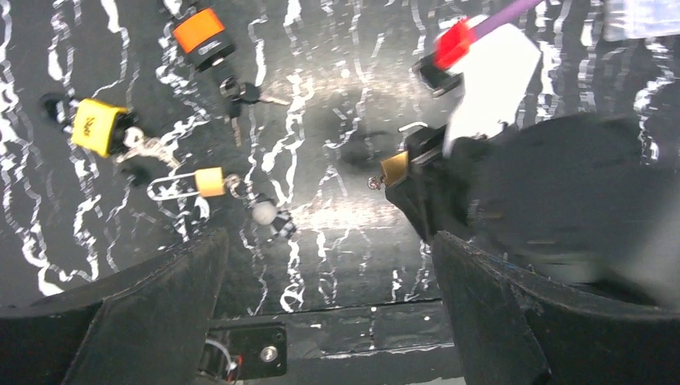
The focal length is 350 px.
which one closer to camera, the orange lock at pixel (x=204, y=36) or the spot at (x=88, y=342)?

The spot at (x=88, y=342)

Is the spot at (x=418, y=48) more in the foreground than the spot at (x=101, y=130)? Return a boolean.

False

Compute the norm of the vector from the spot at (x=88, y=342) to the small brass lock at pixel (x=200, y=183). I need it in inches.

Roughly 13 in

What's farther from the viewpoint: the spot at (x=653, y=264) or the spot at (x=655, y=328)?

The spot at (x=653, y=264)

distance camera the yellow lock at pixel (x=99, y=127)
I need it in inches.

Roughly 13 in

Which is nearest the camera out of the spot at (x=137, y=367) and the spot at (x=262, y=232)?

The spot at (x=137, y=367)

Estimate the camera's range to the small brass lock at pixel (x=200, y=183). I need it in inches.

Roughly 14 in

